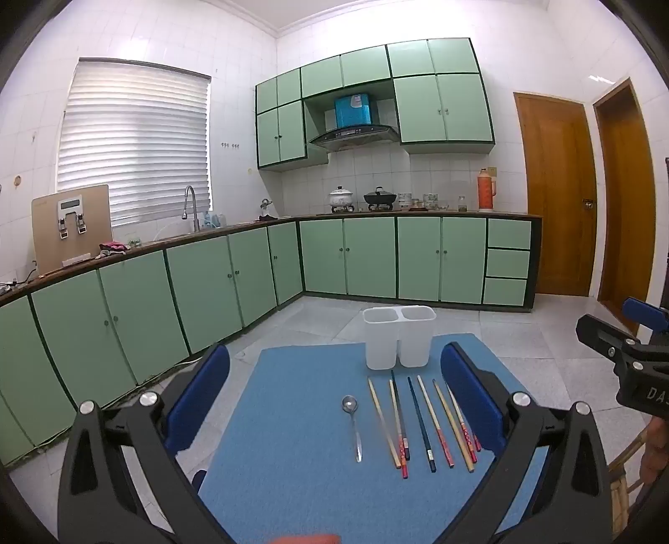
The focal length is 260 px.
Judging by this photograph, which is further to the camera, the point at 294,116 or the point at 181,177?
the point at 294,116

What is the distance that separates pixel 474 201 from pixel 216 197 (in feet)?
7.96

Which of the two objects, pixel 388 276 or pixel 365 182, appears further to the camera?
pixel 365 182

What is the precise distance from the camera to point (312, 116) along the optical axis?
7.533 ft

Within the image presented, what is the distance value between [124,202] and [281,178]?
6.409 feet

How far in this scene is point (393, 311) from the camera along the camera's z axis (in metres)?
0.55

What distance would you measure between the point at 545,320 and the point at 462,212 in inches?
43.60

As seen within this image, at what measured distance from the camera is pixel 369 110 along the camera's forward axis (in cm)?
207.5

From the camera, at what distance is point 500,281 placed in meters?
1.73

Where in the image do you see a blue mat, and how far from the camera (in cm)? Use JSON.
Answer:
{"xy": [292, 418], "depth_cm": 40.9}

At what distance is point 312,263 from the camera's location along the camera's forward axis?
8.066 feet

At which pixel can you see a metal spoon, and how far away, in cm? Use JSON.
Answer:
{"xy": [353, 422], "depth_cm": 39.2}

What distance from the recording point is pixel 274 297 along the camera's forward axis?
214.4cm

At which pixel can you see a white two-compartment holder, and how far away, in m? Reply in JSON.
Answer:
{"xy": [397, 340], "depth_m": 0.526}

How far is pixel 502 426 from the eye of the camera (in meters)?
0.06

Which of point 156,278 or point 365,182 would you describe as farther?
point 365,182

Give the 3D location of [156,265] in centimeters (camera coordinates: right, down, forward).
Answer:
(-100.1, -5.5, 118.1)

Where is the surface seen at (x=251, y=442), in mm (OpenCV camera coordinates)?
(-142, 281, 347)

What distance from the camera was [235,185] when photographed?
2.32 meters

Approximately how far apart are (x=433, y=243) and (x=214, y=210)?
191.4cm
